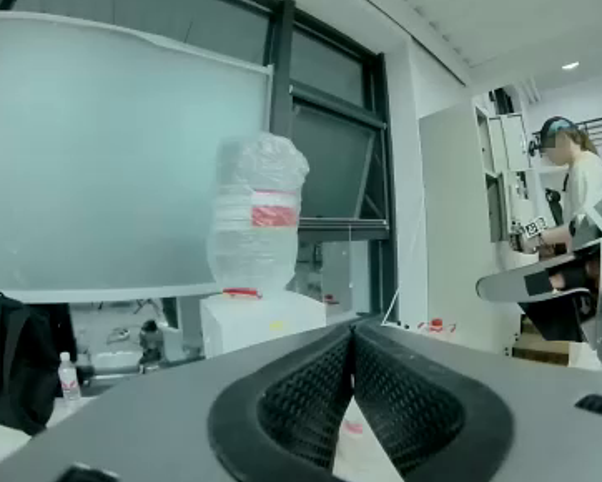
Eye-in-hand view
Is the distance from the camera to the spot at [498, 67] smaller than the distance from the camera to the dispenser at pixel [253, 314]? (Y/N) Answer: N.
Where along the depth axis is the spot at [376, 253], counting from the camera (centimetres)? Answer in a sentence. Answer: The distance between the lens and the spot at [376, 253] is 198 centimeters.
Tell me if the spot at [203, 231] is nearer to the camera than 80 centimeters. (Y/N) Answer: N.
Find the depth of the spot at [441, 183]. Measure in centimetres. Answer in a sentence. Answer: Along the camera's viewing axis, the spot at [441, 183] is 151 centimeters out.
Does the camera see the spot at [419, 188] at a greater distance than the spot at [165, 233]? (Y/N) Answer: Y.
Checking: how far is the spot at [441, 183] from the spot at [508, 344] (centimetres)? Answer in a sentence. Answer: The spot at [441, 183] and the spot at [508, 344] sit about 127 centimeters from each other.
